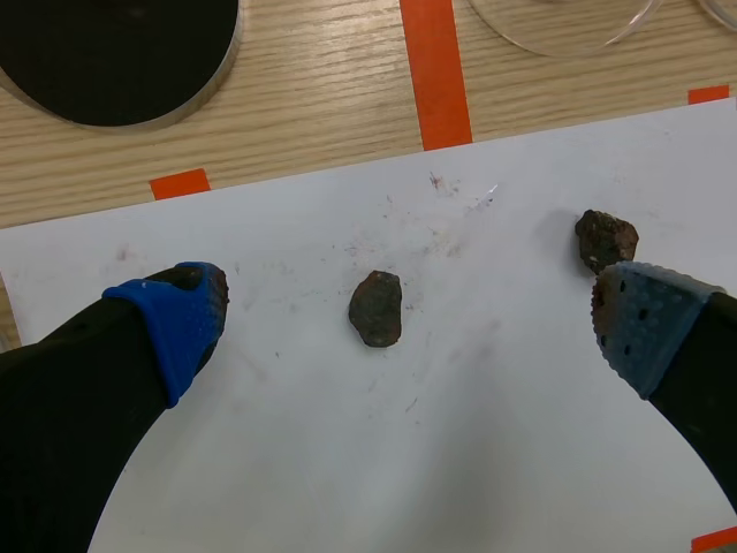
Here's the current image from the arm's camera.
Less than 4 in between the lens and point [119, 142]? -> no
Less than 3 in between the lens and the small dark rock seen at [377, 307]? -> no
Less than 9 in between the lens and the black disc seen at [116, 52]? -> yes
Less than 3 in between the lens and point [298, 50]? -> no
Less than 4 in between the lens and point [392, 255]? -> no
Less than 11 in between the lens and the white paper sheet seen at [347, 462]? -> yes
